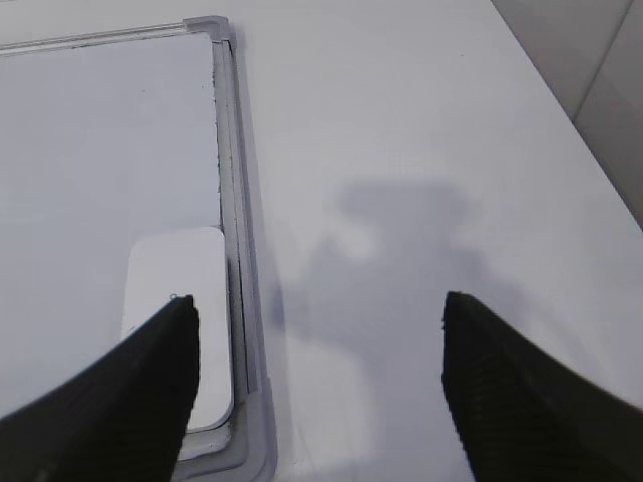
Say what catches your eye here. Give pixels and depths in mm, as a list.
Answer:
- eraser (207,276): 306 mm

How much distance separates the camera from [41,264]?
35.5 centimetres

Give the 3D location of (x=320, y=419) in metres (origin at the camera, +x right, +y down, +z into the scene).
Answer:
(-0.002, 0.116, 0.292)

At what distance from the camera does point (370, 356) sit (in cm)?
31.3

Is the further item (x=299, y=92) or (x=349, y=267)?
(x=299, y=92)

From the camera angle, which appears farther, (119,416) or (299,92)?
(299,92)

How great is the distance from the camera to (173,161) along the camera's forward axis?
0.407m

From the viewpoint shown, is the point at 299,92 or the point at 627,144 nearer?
the point at 299,92

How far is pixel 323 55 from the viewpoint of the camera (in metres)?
0.501

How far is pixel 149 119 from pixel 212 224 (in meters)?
0.139

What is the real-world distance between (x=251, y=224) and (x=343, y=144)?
111 millimetres

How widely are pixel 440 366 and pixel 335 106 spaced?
0.253 m

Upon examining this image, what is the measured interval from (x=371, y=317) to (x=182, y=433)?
230 millimetres

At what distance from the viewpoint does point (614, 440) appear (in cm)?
6.4

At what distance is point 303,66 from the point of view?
490mm

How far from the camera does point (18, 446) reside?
0.064 meters

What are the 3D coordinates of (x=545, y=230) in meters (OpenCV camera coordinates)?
(0.164, 0.006, 0.367)

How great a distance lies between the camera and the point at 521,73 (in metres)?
0.474
